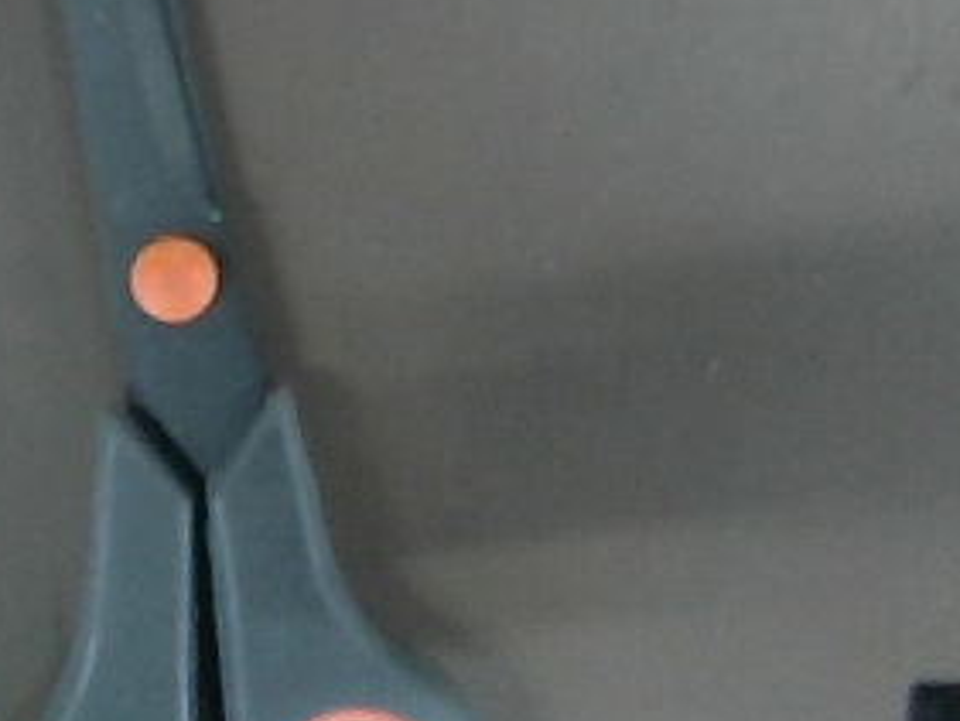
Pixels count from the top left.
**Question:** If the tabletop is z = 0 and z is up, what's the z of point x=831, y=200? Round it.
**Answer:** around 0 centimetres

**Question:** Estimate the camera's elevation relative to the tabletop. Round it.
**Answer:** around 19 centimetres

